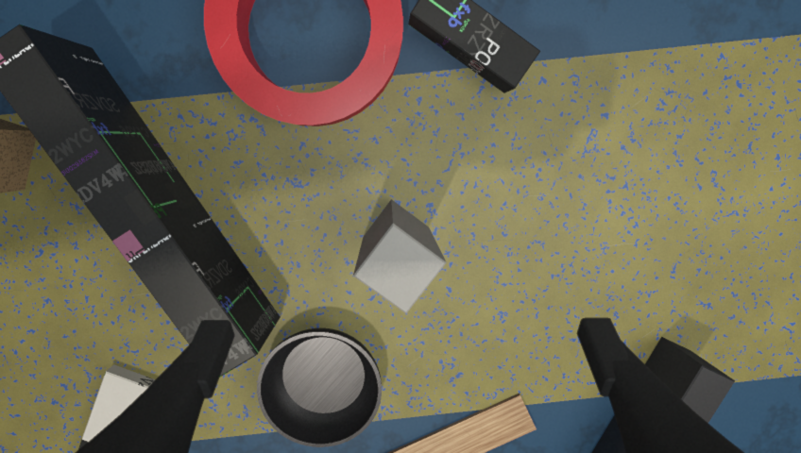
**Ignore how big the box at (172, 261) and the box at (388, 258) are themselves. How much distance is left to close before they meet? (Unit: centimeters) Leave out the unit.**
7.7

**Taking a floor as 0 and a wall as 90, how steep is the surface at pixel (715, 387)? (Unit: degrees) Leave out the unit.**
0

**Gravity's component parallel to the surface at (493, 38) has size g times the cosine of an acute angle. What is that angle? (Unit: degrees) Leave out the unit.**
90

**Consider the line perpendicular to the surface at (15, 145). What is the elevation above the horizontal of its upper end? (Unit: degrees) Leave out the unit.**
0

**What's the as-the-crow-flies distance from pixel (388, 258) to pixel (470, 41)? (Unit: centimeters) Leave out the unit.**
13.8

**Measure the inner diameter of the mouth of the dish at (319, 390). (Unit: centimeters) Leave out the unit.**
7.6

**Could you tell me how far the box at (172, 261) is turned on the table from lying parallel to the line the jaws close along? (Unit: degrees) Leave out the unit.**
59

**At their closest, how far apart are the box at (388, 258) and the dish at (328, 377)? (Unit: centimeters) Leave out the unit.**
5.5

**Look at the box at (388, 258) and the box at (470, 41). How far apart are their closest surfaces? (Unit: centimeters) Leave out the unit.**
9.6

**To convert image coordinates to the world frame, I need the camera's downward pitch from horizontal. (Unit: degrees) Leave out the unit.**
80

